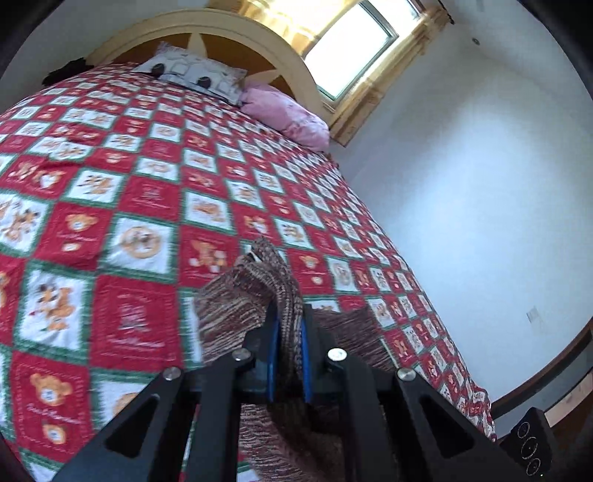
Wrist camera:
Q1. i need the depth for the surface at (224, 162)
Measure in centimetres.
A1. 49.6 cm

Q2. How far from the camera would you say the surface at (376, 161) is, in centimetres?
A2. 196.2 cm

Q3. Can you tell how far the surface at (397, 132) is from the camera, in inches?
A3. 70.5 in

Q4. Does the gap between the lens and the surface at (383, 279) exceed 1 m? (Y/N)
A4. N

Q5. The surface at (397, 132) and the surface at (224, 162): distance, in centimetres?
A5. 200.5 cm

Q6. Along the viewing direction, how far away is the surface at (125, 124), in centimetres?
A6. 36.0 cm

